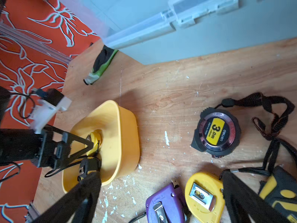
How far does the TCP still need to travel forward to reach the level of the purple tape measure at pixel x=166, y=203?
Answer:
approximately 5.1 cm
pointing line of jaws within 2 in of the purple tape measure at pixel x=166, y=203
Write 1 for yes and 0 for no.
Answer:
0
